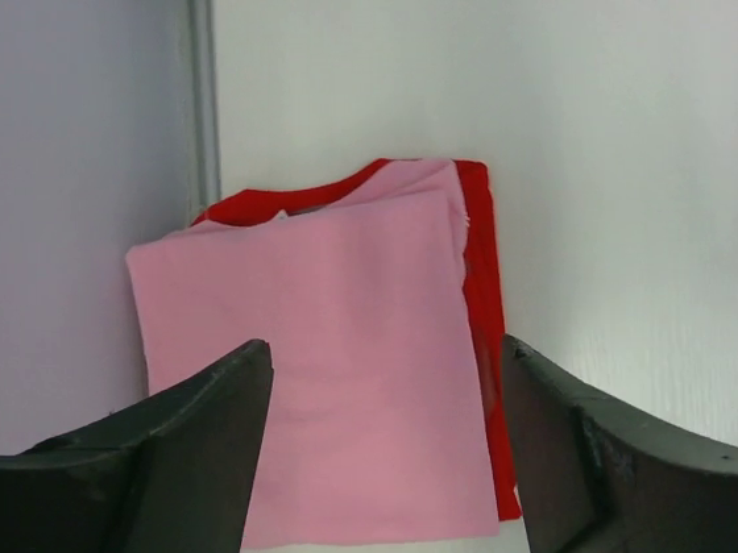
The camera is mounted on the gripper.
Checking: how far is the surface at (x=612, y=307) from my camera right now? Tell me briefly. That's 0.307 metres.
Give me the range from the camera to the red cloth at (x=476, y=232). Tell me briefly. The red cloth at (x=476, y=232) sits about 0.330 metres away.
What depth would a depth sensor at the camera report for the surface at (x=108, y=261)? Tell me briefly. 0.379 metres or so.
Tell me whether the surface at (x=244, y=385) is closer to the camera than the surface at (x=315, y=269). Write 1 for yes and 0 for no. 1
